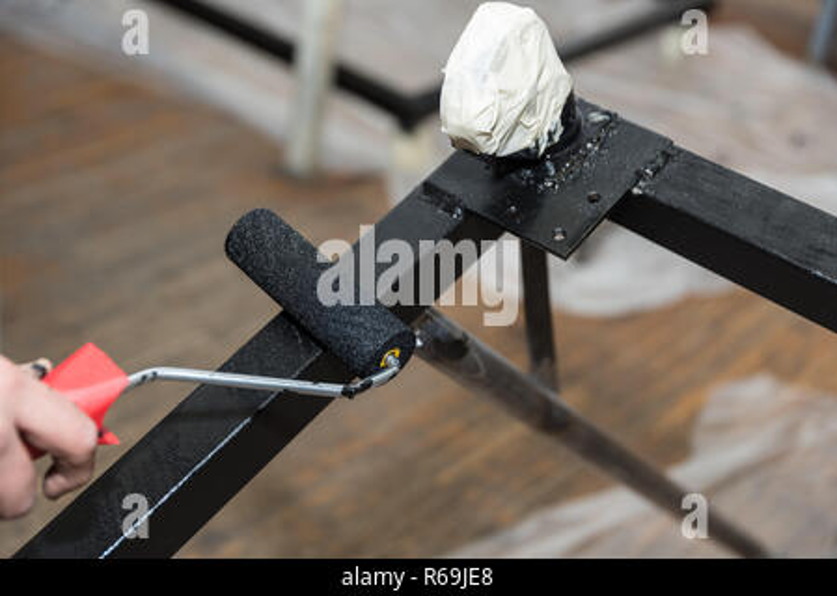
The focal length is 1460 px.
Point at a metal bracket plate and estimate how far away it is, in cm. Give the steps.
Location: (556, 183)
Endpoints: (427, 200), (672, 146)
Apparent span = √((672 - 427)² + (200 - 146)²) = 251 px
Actual span ≈ 13.3 cm
Depth = focal length × actual span / apparent span = 1460 × 13.3 / 251 = 77.4 cm
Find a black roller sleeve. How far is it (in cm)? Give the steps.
Location: (301, 298)
Endpoints: (235, 224), (401, 365)
Apparent span = √((401 - 235)² + (365 - 224)²) = 218 px
Actual span ≈ 11.0 cm
Depth = focal length × actual span / apparent span = 1460 × 11.0 / 218 = 73.7 cm
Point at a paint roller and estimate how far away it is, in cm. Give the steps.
Location: (295, 295)
Endpoints: (45, 380), (377, 302)
Apparent span = √((377 - 45)² + (380 - 302)²) = 341 px
Actual span ≈ 16.8 cm
Depth = focal length × actual span / apparent span = 1460 × 16.8 / 341 = 71.9 cm
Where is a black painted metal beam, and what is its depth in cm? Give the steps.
Location: (228, 423)
Endpoints: (19, 554), (463, 215)
Apparent span = √((463 - 19)² + (554 - 215)²) = 559 px
Actual span ≈ 27.6 cm
Depth = focal length × actual span / apparent span = 1460 × 27.6 / 559 = 72.1 cm
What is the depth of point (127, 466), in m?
0.715
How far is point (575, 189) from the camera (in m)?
0.770
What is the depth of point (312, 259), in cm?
74.7
